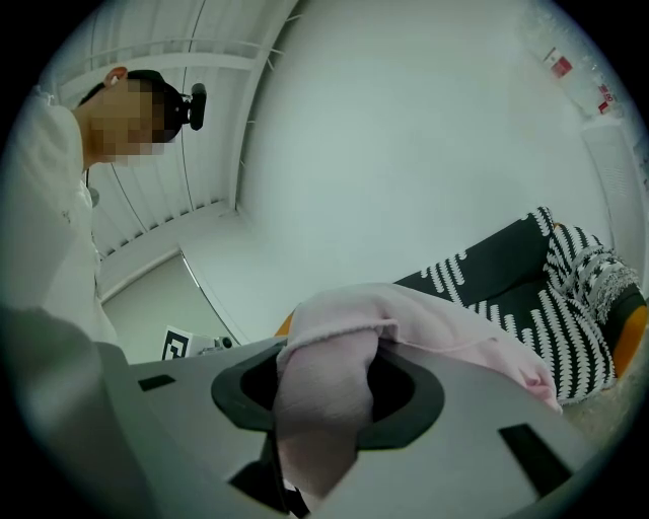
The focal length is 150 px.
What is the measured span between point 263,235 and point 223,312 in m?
1.20

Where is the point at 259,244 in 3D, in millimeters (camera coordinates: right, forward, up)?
(-997, 2132, 221)

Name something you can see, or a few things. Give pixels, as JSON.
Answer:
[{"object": "cloth", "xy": [329, 406]}]

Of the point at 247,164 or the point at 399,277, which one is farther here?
the point at 247,164

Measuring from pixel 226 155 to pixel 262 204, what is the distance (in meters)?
0.79

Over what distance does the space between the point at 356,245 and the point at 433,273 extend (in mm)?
603

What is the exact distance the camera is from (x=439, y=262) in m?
0.84

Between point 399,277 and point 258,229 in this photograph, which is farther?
point 258,229

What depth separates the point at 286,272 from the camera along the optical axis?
7.022ft

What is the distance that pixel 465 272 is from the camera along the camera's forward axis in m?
0.69

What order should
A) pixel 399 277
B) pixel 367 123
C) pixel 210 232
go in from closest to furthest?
pixel 367 123 → pixel 399 277 → pixel 210 232

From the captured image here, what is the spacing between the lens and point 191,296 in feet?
5.08

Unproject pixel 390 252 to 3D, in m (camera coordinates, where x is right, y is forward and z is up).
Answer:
(0.460, 1.050, 0.050)

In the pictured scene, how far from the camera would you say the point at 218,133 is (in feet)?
3.83

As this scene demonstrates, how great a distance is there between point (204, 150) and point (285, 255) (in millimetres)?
1641

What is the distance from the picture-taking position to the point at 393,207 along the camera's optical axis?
89.2cm

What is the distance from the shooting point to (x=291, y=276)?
2140 mm

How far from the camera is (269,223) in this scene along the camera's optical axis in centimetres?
191.1
